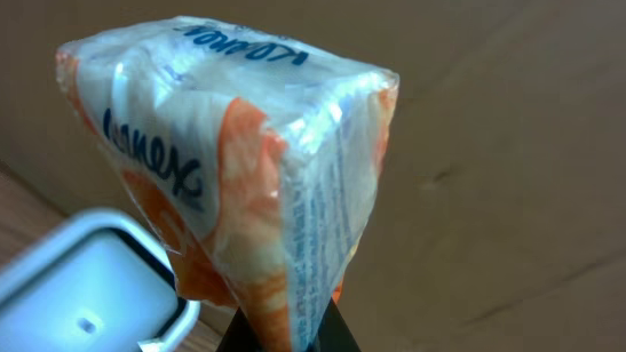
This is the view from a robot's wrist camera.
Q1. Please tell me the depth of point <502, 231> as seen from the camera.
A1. Roughly 221 millimeters

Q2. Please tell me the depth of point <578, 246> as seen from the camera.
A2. Roughly 216 millimeters

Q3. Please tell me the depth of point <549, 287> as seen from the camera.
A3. Roughly 234 millimeters

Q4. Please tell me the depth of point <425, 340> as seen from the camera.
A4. Roughly 281 millimeters

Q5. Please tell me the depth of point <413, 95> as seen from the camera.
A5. Roughly 194 millimeters

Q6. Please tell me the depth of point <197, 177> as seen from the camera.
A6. Roughly 57 millimeters

